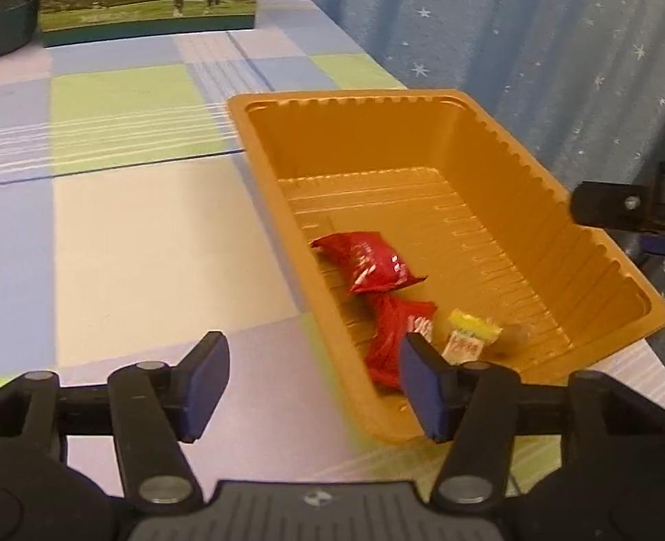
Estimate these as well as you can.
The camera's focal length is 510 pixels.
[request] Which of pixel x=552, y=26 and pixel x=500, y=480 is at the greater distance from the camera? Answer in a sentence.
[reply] In this photo, of pixel x=552, y=26 and pixel x=500, y=480, the more distant one is pixel x=552, y=26.
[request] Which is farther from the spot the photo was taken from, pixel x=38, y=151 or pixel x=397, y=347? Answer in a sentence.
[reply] As for pixel x=38, y=151 and pixel x=397, y=347, the farther away is pixel x=38, y=151.
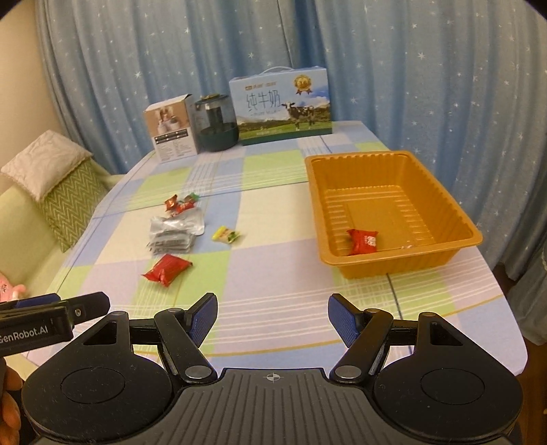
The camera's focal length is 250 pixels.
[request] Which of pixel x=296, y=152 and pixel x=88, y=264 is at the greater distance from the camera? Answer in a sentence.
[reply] In this photo, of pixel x=296, y=152 and pixel x=88, y=264, the more distant one is pixel x=296, y=152.
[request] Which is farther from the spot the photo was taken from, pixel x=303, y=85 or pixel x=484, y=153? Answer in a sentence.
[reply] As for pixel x=303, y=85 and pixel x=484, y=153, the farther away is pixel x=484, y=153.
